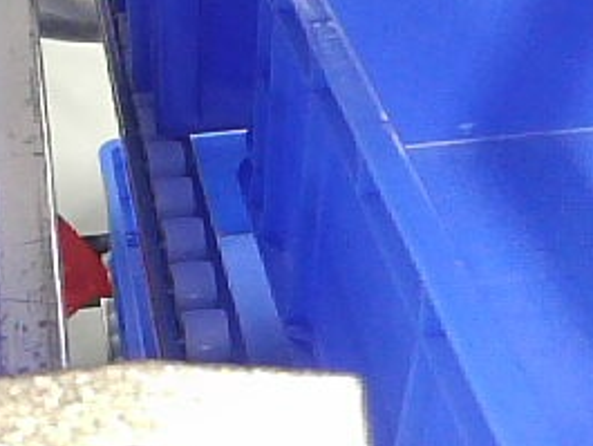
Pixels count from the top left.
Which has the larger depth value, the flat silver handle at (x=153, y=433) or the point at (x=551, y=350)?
the point at (x=551, y=350)
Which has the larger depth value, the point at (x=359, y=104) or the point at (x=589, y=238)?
the point at (x=589, y=238)
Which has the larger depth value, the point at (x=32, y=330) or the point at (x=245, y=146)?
the point at (x=245, y=146)
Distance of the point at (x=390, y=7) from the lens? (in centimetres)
approx. 58.3 centimetres
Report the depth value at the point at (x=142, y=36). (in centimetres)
approx. 61.8 centimetres
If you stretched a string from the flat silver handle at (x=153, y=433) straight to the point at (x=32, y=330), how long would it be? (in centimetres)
approx. 39.1 centimetres
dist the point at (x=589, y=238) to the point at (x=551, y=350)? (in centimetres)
approx. 8.4 centimetres
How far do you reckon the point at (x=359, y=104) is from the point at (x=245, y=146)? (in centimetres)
approx. 26.9 centimetres
